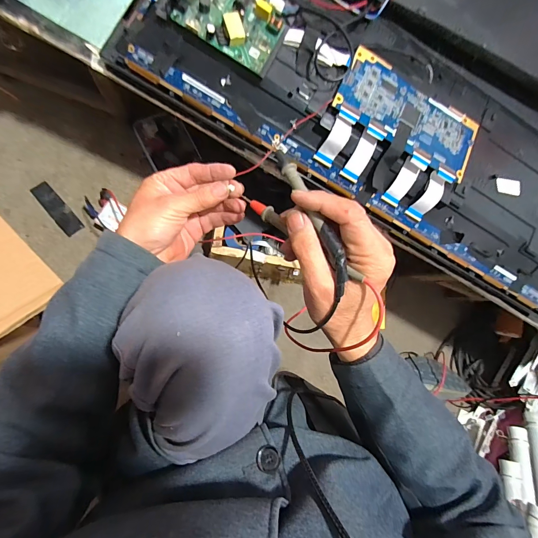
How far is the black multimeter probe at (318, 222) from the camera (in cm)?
25.7
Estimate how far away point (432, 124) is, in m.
0.41
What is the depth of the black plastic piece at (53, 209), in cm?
62.3
